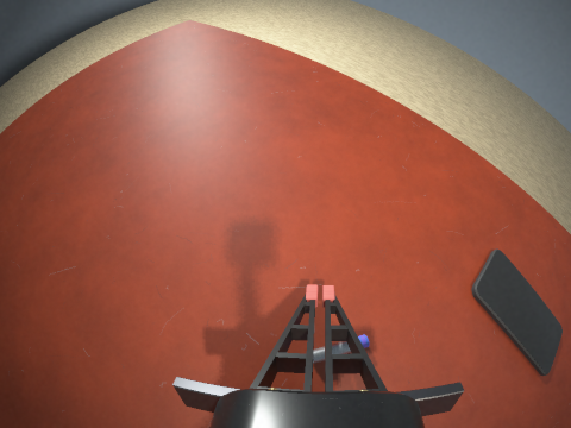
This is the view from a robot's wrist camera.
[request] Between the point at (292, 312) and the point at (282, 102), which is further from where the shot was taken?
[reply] The point at (282, 102).
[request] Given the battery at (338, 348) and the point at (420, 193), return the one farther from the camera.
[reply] The point at (420, 193).
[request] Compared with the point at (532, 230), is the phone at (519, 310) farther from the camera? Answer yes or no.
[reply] No.
